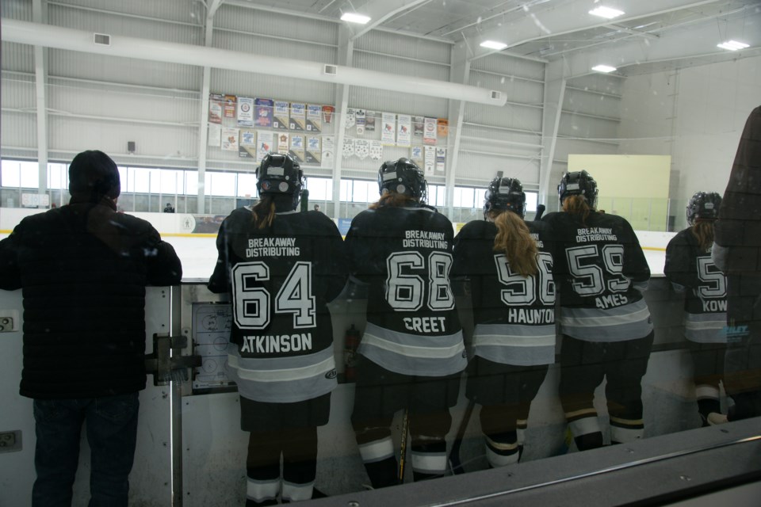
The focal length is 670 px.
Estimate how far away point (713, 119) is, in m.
4.107
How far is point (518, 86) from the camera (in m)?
3.314
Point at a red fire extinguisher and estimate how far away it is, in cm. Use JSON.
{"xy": [350, 353], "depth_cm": 368.5}
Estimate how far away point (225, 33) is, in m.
2.591
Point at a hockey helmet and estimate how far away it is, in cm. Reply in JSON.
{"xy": [403, 179], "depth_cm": 302.2}
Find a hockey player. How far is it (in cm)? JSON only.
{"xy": [405, 325], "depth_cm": 371.9}
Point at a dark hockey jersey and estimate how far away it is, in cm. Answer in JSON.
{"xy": [280, 303], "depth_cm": 330.3}
